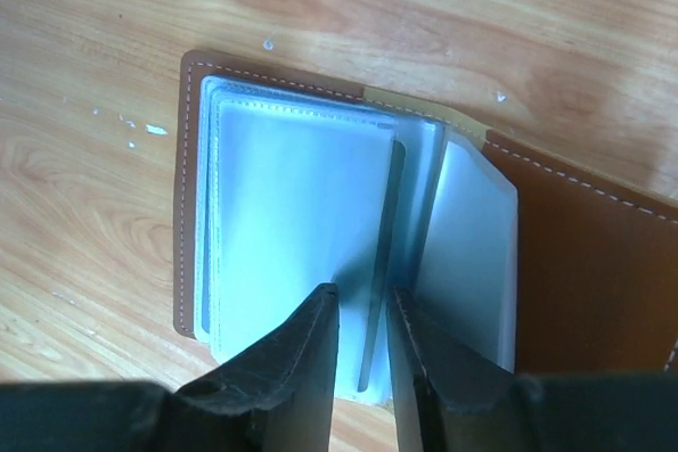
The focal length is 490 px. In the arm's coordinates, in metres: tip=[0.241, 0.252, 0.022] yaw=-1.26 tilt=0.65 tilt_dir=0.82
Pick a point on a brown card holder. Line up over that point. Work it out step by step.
Brown card holder: at (629, 263)
Going straight down, the gripper lands at: (348, 296)
Error right in the picture ≈ 0.076 m
Error up in the picture ≈ 0.017 m
Picture right, in the arm's axes = (cos(yaw), sin(yaw)) = (cos(-1.26), sin(-1.26)) = (0.306, -0.952)
Picture up, in the arm's axes = (-sin(yaw), cos(yaw)) = (0.952, 0.306)
Move = error right · picture right + error up · picture up = 0.076 · (0.306, -0.952) + 0.017 · (0.952, 0.306) = (0.039, -0.067) m
New position = tip + move = (0.241, 0.252) + (0.039, -0.067) = (0.280, 0.185) m
Distance to move = √(0.039² + (-0.067)²) = 0.078 m
Lined up before moving (within 0.02 m)? 0.078 ≥ 0.02, so no
